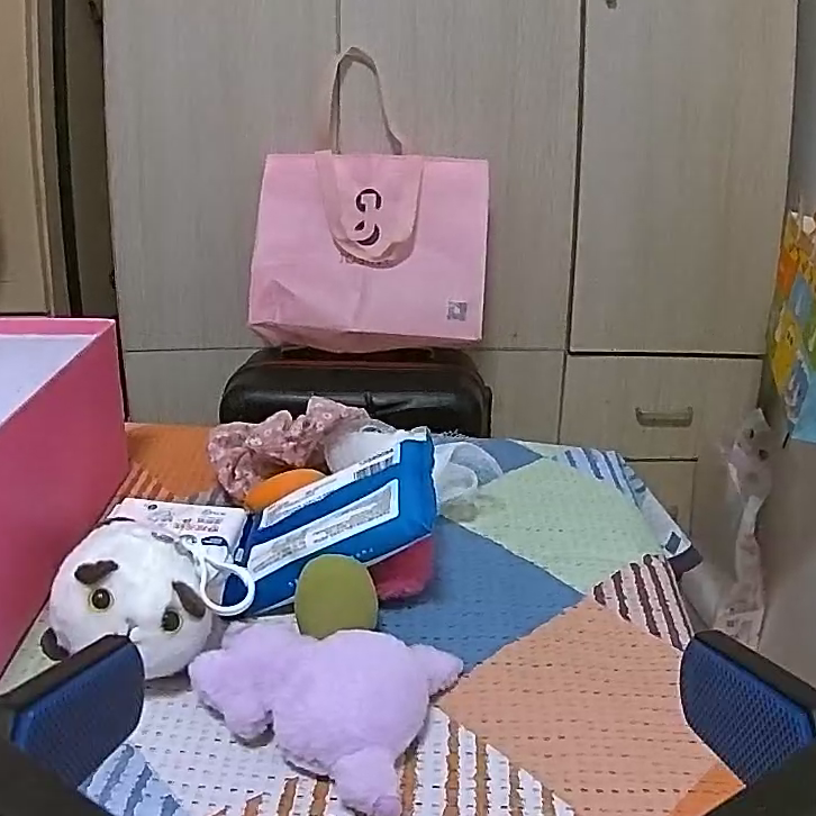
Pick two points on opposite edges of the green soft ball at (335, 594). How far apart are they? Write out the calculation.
Physical size ≈ 3.9 cm
Edge pixels: (293, 603), (374, 586)
Size in the image = √((374 − 293)² + (603 − 586)²) = 83 px
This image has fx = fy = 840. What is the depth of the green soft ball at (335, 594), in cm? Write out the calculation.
Depth = focal length × physical size ÷ size in the image = 840 × 3.9 ÷ 83 = 39.5 cm
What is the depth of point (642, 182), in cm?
117.8
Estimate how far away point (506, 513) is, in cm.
52.4
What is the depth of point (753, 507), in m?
1.243
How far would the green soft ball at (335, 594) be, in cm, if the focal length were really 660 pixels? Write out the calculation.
Depth = focal length × physical size ÷ size in the image = 660 × 3.9 ÷ 83 = 31.0 cm
